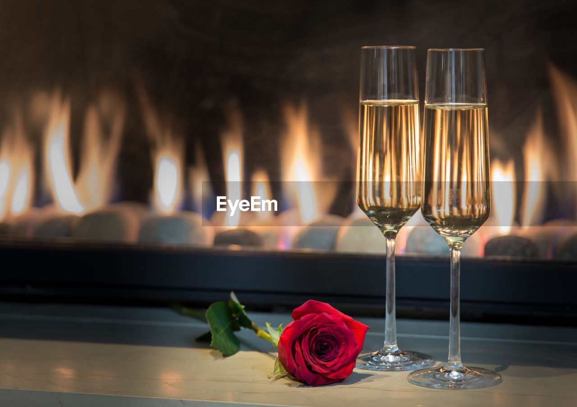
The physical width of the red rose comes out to 6.3 centimetres.
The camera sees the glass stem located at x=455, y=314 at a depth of 75.6 centimetres.
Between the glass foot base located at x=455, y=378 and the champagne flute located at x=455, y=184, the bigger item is the champagne flute.
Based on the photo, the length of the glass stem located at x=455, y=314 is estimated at 8.8 centimetres.
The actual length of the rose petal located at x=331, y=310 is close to 5.3 centimetres.
